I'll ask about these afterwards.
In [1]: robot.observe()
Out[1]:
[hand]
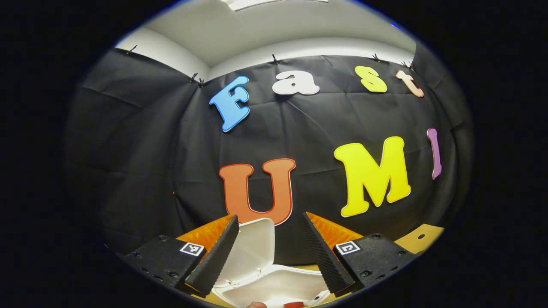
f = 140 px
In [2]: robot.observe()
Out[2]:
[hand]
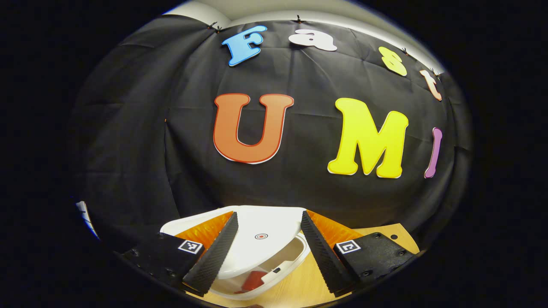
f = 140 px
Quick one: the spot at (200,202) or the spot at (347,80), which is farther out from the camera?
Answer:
the spot at (200,202)
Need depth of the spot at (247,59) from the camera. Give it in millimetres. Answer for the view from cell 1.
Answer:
around 1292 millimeters
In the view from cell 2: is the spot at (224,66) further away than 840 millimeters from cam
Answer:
no
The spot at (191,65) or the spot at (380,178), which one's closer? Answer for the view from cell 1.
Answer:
the spot at (380,178)
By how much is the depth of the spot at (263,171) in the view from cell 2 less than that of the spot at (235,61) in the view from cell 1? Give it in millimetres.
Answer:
861 millimeters
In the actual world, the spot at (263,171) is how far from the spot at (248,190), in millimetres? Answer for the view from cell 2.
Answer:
around 104 millimeters
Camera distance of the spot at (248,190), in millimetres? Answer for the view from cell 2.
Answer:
around 483 millimeters
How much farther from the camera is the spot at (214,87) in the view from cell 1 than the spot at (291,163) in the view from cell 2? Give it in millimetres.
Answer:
185 millimeters
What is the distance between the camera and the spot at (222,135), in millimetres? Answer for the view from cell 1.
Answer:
around 539 millimeters
